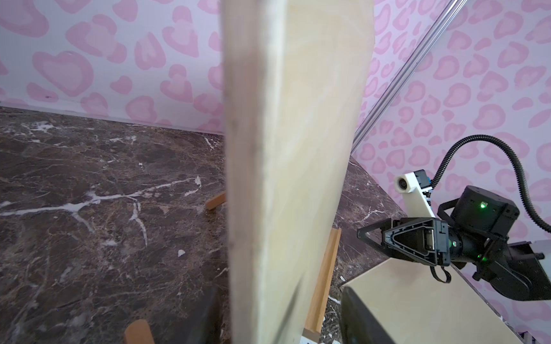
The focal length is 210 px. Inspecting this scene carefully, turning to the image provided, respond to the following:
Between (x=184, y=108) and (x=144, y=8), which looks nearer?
(x=144, y=8)

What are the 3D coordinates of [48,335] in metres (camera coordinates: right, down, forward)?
(-0.204, 0.138, 0.195)

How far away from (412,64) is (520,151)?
1.369 ft

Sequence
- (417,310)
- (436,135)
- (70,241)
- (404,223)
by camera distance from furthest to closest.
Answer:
1. (436,135)
2. (417,310)
3. (404,223)
4. (70,241)

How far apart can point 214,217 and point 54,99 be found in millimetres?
349

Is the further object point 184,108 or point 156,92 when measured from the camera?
point 184,108

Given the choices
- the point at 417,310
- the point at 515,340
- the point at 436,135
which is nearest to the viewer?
the point at 417,310

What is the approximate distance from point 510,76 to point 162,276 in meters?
0.97

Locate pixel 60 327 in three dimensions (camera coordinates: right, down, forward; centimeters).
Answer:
(-20.0, 13.6, 20.2)

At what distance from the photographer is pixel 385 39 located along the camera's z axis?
2.221 ft

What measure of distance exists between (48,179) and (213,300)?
34.8 cm

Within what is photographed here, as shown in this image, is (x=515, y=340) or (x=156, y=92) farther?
(x=515, y=340)

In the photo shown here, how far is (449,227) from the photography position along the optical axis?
367mm

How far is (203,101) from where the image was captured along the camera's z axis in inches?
20.66

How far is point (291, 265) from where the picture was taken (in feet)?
0.25

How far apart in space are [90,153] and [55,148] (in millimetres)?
40

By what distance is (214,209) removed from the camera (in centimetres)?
37.9

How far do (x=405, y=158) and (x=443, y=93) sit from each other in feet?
0.78

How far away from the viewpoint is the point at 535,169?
22.41 inches

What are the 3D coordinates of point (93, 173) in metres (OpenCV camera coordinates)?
(-0.272, 0.002, 0.327)

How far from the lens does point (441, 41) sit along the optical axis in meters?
0.73

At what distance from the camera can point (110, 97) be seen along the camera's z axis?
16.92 inches

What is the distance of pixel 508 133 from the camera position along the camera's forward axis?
24.05 inches
